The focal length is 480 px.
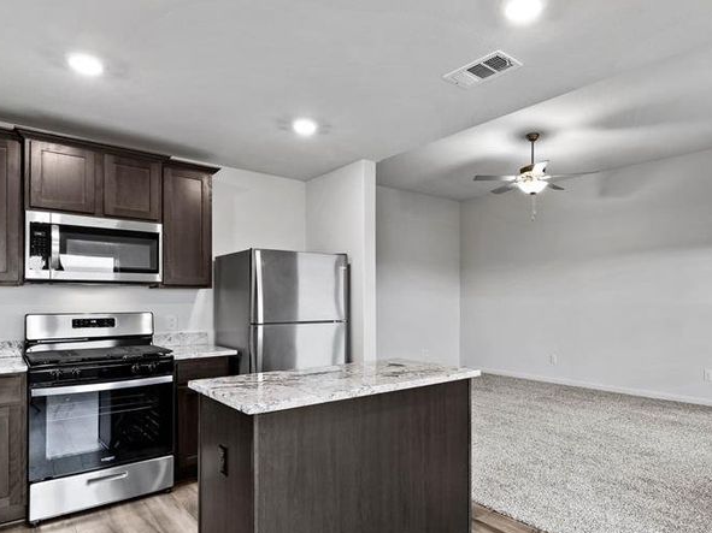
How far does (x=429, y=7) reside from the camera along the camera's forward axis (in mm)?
2173

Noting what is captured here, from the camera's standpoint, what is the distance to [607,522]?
244 cm

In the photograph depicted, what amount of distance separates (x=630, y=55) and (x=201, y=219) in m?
3.15

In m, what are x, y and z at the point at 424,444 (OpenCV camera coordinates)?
(0.34, 0.87, 2.23)

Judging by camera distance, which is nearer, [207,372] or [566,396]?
[207,372]

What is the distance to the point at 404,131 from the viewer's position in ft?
12.1

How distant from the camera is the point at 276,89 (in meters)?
3.03

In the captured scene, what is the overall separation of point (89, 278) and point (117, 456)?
3.97 feet

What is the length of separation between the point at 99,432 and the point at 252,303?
50.8 inches

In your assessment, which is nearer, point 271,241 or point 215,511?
point 215,511

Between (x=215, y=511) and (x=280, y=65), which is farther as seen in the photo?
(x=280, y=65)

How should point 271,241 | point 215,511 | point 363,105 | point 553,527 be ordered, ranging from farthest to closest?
point 271,241, point 363,105, point 553,527, point 215,511

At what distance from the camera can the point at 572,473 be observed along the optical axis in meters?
3.14

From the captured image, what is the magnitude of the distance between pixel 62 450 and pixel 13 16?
2278 millimetres

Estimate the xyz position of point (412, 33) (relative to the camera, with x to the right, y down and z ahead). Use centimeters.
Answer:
(28, -112, 237)

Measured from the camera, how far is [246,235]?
4.68 metres

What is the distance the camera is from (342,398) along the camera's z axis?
1.86 m

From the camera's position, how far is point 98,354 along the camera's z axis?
315 centimetres

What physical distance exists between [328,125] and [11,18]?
182cm

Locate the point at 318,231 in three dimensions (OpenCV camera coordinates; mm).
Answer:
(-355, -336, 4869)

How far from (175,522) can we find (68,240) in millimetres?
1976

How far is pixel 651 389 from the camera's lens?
5439 mm

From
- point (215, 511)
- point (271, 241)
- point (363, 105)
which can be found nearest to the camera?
point (215, 511)
